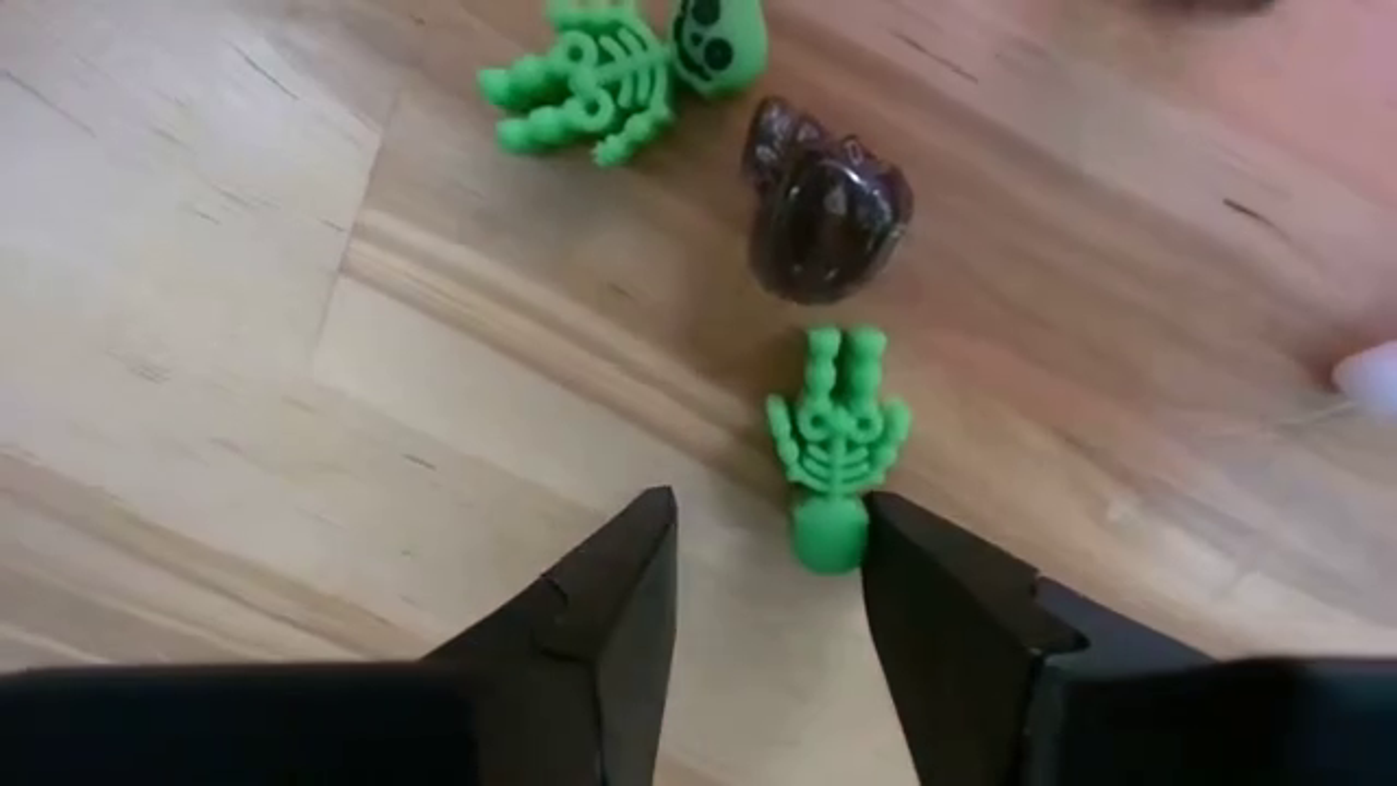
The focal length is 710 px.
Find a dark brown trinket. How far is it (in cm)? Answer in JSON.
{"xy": [828, 215], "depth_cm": 7.7}
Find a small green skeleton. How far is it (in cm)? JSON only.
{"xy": [834, 442], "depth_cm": 9.3}
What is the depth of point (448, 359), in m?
0.100
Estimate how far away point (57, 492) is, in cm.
10.9
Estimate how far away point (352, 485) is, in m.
0.106
